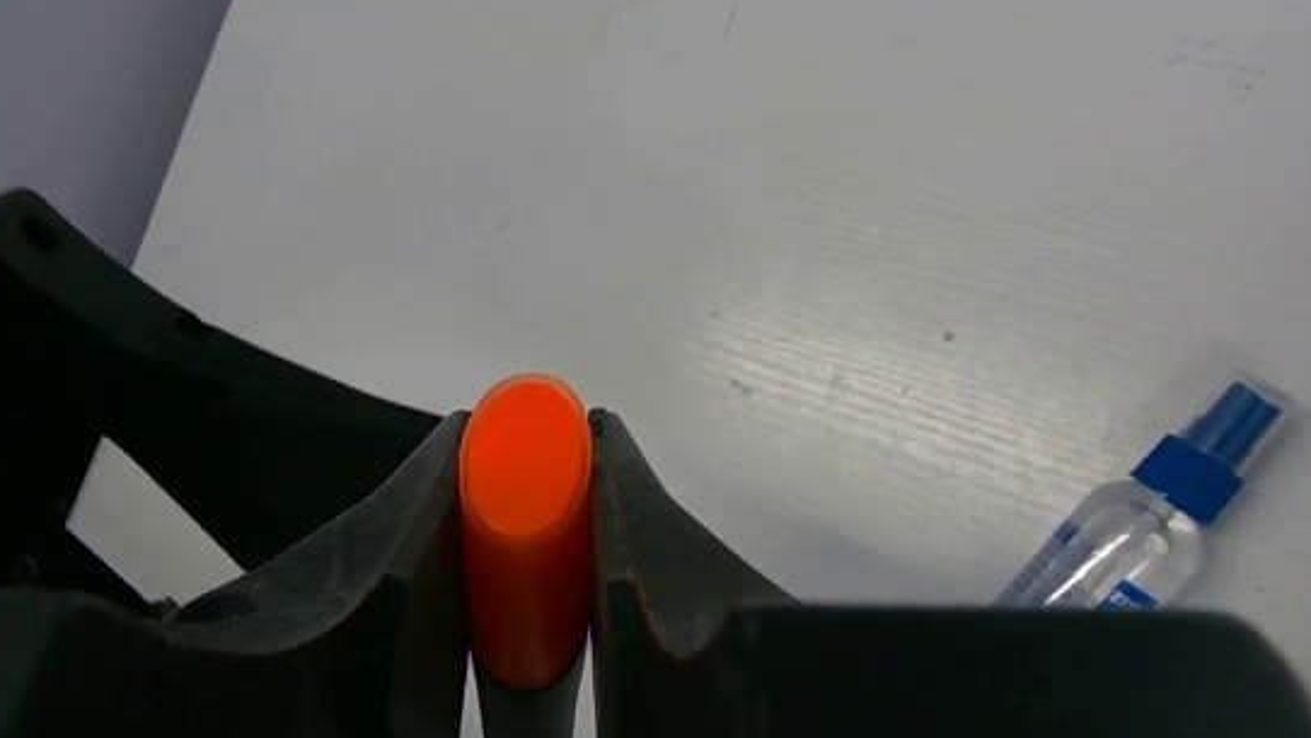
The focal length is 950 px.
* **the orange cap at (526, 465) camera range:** 0.114 meters
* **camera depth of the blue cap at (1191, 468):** 0.253 meters
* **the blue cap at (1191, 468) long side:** 0.036 meters
